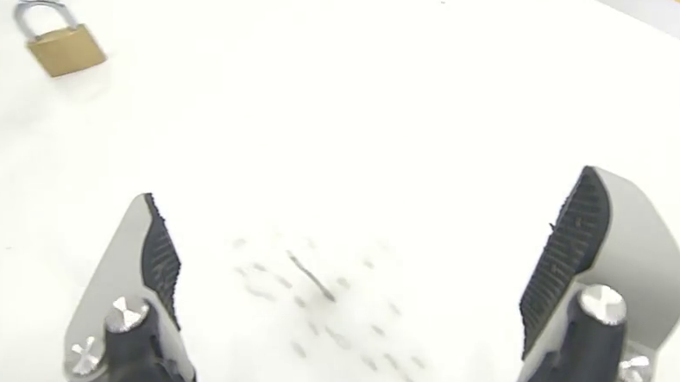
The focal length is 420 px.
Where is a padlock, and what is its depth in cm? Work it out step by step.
Location: (67, 49)
Endpoints: (33, 53), (75, 19)
Size in the image = sqrt((75 - 33)^2 + (53 - 19)^2) = 54 px
Real size: about 4.1 cm
Distance from the camera = focal length * real size / size in the image = 420 * 4.1 / 54 = 31.9 cm
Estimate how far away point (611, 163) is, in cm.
25.7
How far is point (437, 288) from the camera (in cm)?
21.4
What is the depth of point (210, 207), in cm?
24.5
